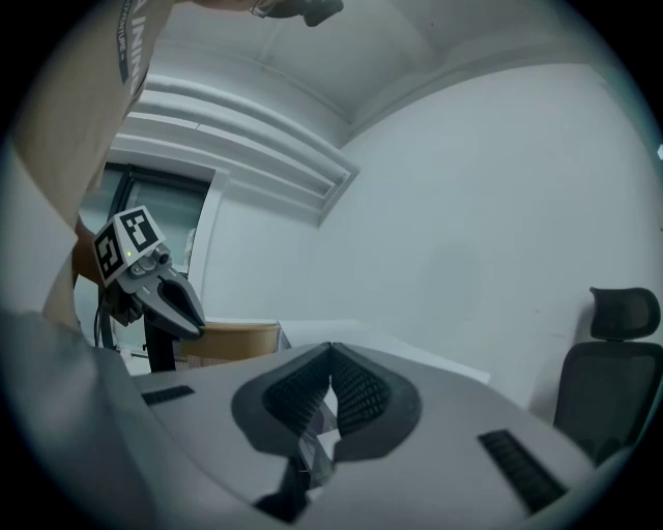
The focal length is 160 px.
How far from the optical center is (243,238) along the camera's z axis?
3.692 feet

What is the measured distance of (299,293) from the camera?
1370 millimetres

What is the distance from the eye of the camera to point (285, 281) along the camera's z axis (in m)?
1.30

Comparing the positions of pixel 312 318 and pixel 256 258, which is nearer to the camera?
pixel 256 258

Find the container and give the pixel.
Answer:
(239,341)

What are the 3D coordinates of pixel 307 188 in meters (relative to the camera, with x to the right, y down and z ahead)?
(-0.249, -0.732, 1.423)

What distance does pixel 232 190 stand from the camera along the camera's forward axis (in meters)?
1.06

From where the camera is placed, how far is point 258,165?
1.16 meters

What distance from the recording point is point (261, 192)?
119.6cm

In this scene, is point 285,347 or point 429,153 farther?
point 429,153

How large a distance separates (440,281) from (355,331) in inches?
18.33

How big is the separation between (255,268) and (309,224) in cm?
63.5

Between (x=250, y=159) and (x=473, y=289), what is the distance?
67.97 inches

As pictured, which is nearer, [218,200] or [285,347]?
[285,347]

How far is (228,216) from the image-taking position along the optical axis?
1053 mm

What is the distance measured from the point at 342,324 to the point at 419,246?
538mm

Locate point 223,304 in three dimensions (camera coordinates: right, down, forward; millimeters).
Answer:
(-830, 310, 1025)

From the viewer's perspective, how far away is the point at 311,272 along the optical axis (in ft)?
4.79
